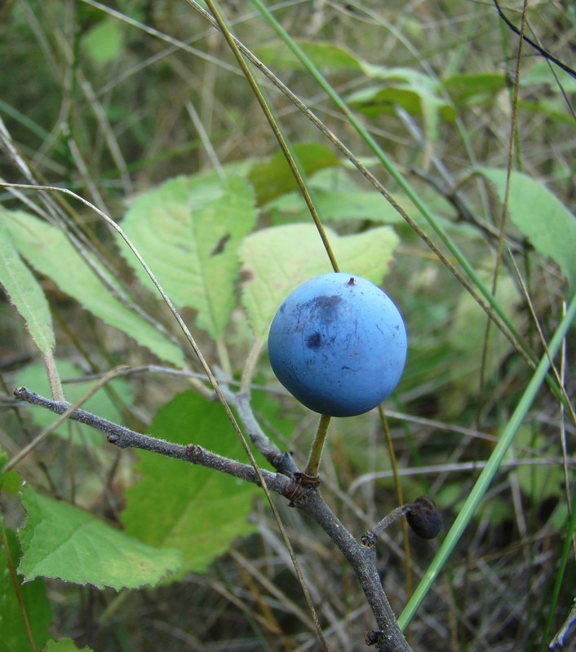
Say the depth of the spot at pixel [212, 433]. Give it in m. Leave out the unit.
Answer: 0.212
How far away from the viewer does the shriveled dark fruit near [424, 517] sit? Give it in m. Leave out the unit.
Answer: 0.160
Of the spot at pixel [263, 252] and the green stem near [317, 447], which one is farther from the camera?
Answer: spot at pixel [263, 252]
Can you tell me which is farther away, the broad green leaf near [190, 486] or the blue plum fruit near [338, 344]?
Answer: broad green leaf
How far back from the lens is the spot at pixel [223, 289]? Give it in m. Leave out the unit.
Answer: 0.222
